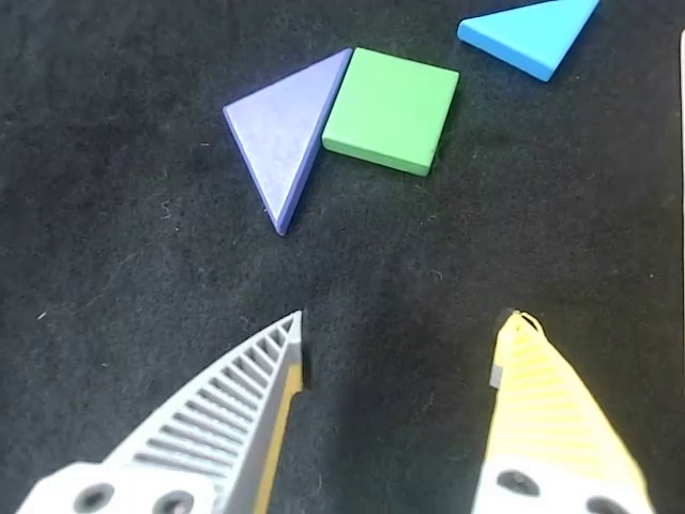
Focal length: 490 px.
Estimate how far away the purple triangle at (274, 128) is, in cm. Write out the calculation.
Physical size ≈ 3.5 cm
Endpoints: (224, 111), (319, 143)
Size in the image = √((319 - 224)² + (143 - 111)²) = 100 px
Distance from the camera = focal length × physical size / size in the image = 490 × 3.5 / 100 = 17.1 cm
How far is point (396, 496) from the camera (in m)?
0.150
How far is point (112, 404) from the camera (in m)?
0.160
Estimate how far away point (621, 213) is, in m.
0.158
